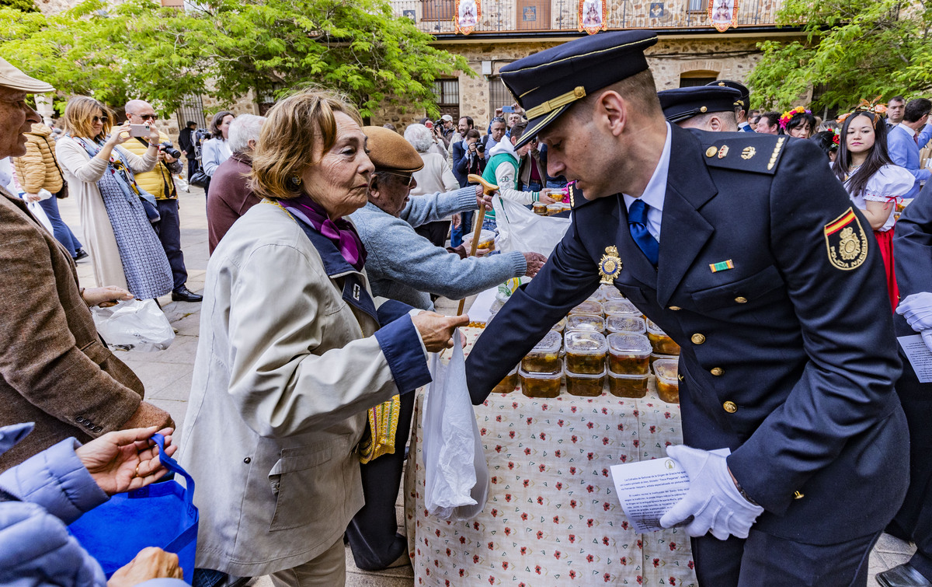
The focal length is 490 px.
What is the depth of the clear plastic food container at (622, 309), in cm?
254.5
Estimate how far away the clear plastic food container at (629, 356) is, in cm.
201.8
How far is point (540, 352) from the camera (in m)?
2.07
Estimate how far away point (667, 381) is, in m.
2.01
